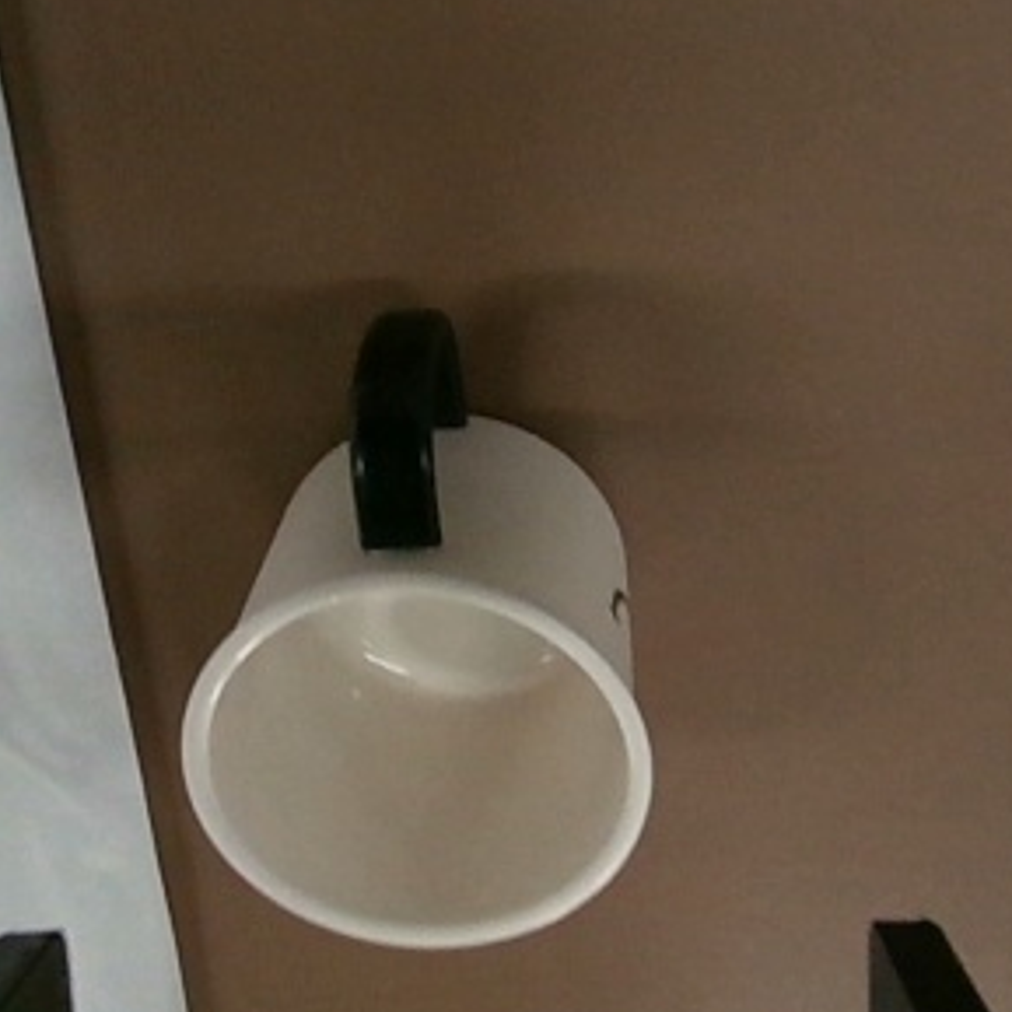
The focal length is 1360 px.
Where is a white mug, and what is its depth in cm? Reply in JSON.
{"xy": [411, 726], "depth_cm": 36.9}
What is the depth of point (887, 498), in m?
0.344
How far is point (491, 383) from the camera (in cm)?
33.5
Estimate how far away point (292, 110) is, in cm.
30.6
